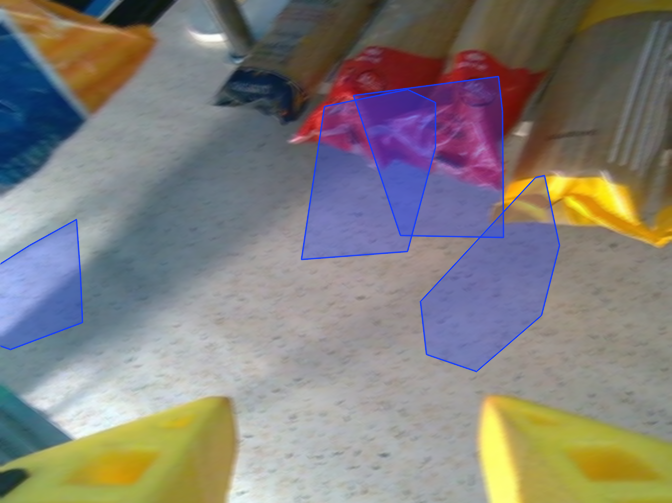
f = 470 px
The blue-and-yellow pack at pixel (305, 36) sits 36.4 centimetres from the camera.
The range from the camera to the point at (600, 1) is 30.0 centimetres.
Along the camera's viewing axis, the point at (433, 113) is 26.5 centimetres out.
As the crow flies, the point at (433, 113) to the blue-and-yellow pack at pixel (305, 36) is 15.6 centimetres.
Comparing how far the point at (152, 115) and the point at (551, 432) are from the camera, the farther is the point at (152, 115).
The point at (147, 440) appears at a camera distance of 7.3 centimetres.
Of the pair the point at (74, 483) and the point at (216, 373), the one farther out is the point at (216, 373).
